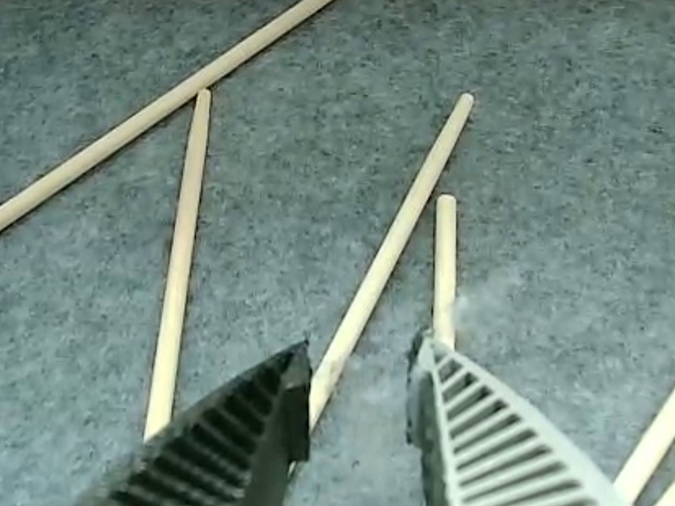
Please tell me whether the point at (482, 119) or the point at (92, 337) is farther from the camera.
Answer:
the point at (482, 119)
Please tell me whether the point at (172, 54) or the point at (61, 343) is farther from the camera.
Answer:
the point at (172, 54)
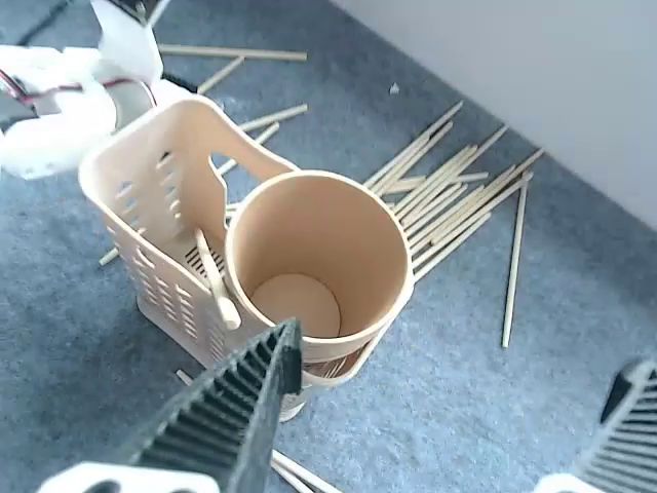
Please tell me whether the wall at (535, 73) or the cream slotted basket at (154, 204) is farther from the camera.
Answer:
the wall
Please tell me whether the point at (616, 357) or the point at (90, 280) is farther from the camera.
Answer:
the point at (616, 357)
